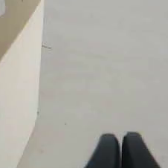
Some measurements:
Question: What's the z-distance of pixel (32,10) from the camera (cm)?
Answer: 31.9 centimetres

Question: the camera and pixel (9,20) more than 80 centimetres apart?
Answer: no

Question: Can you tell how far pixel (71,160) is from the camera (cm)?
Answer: 33.6 centimetres

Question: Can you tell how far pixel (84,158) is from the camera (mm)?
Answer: 339 millimetres

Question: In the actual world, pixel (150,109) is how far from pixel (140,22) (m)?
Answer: 0.193 metres

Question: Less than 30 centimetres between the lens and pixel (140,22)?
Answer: no

